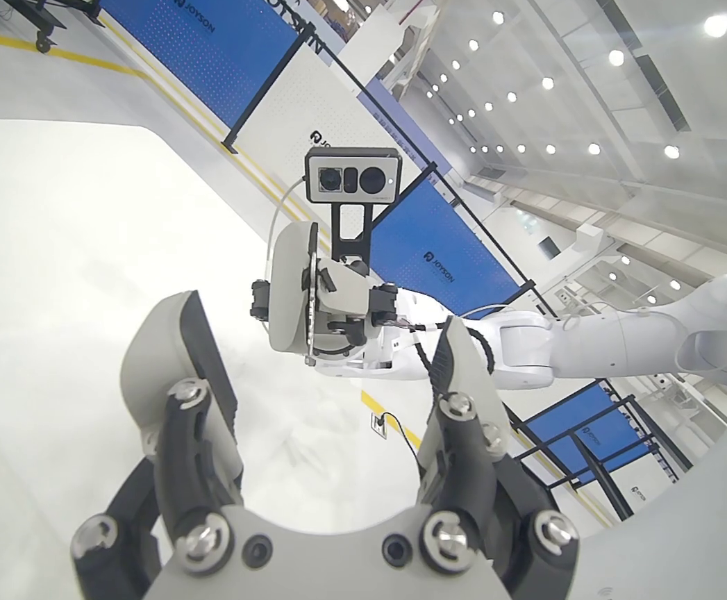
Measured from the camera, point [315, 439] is 0.4 m away.
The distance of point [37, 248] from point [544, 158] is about 8.3 m.
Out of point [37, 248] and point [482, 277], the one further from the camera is point [482, 277].
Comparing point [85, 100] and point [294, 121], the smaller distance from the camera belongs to point [85, 100].
